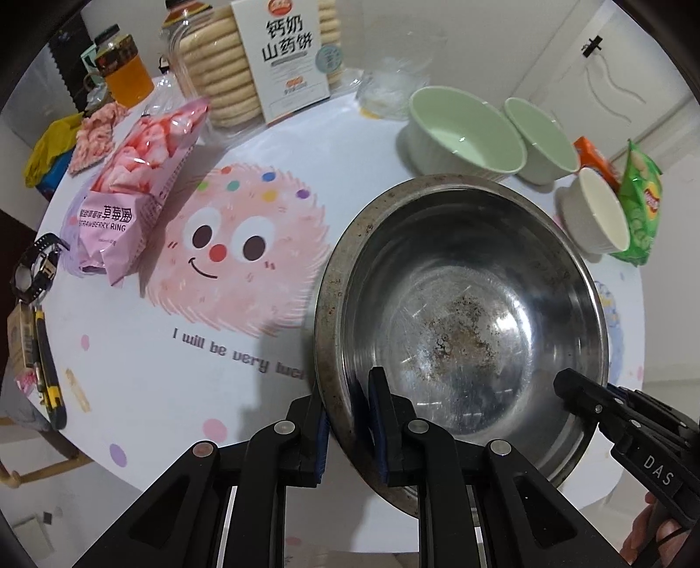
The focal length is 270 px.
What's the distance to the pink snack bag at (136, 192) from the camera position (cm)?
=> 13.7 cm
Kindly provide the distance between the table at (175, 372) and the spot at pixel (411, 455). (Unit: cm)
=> 19.1 cm
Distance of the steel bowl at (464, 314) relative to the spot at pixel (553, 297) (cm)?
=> 7.0 cm
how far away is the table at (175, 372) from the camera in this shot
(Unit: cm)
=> 17.7 cm
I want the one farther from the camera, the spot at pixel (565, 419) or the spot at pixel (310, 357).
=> the spot at pixel (310, 357)
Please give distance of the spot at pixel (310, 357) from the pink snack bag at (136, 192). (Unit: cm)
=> 18.6 cm
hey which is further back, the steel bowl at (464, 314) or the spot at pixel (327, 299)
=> the steel bowl at (464, 314)
